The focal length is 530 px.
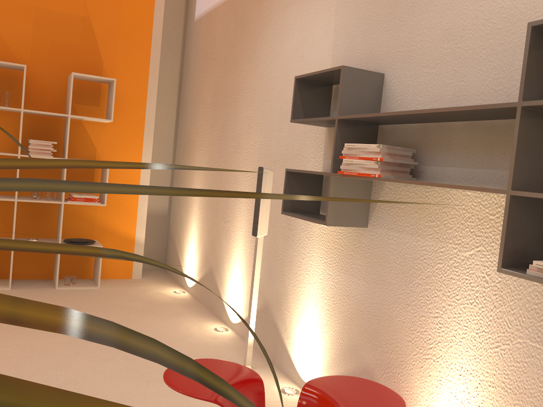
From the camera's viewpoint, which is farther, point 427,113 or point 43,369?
point 43,369

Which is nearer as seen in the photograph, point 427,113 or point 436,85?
point 427,113

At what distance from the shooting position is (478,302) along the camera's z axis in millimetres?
2093

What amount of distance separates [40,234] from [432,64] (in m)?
4.16

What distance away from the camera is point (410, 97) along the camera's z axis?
251 centimetres

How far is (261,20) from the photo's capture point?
13.4 feet

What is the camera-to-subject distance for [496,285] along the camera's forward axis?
2.02 metres

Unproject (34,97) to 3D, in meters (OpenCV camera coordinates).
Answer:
(-2.26, -1.01, 4.98)

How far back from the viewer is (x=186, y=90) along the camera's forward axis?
5720mm

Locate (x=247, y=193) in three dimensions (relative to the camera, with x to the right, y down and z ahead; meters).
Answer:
(-0.01, 0.00, 0.22)

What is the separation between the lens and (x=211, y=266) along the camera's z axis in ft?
15.5

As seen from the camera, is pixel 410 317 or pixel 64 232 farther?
pixel 64 232

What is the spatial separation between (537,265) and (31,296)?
4176 mm

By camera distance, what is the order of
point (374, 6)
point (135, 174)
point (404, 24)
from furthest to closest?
point (135, 174) → point (374, 6) → point (404, 24)

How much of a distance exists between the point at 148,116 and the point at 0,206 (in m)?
1.66

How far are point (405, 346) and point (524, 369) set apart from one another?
0.62 metres

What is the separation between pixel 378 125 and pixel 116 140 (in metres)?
3.41

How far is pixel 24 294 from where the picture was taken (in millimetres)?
4615

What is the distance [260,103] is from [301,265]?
1.37 meters

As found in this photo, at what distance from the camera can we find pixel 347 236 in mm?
2901

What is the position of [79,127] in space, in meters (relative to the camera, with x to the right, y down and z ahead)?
(-1.90, -0.76, 5.19)

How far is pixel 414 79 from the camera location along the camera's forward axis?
249 centimetres

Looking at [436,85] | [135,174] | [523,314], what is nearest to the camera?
[523,314]
